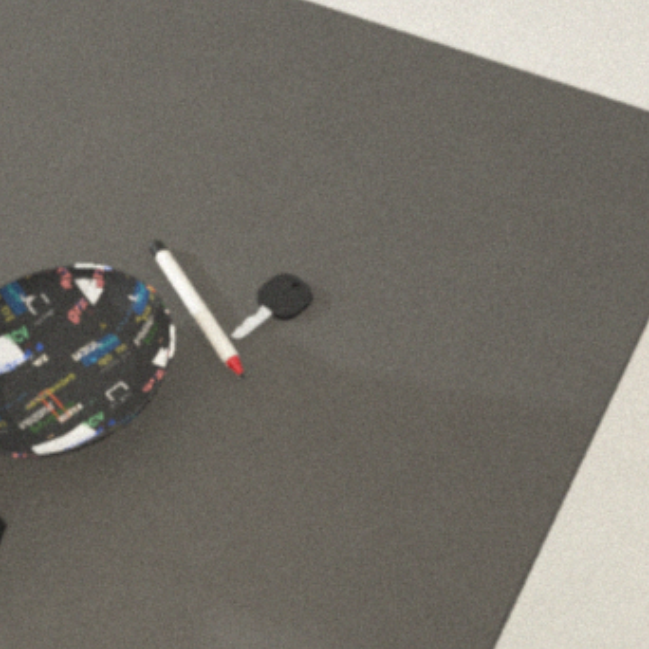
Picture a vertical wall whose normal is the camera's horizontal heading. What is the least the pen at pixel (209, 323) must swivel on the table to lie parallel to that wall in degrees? 58
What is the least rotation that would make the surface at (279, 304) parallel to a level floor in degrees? 2
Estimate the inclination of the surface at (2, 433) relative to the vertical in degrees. 50
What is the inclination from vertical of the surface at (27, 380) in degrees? 90
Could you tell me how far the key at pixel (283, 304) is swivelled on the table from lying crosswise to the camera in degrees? 48
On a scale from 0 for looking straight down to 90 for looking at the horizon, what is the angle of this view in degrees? 38
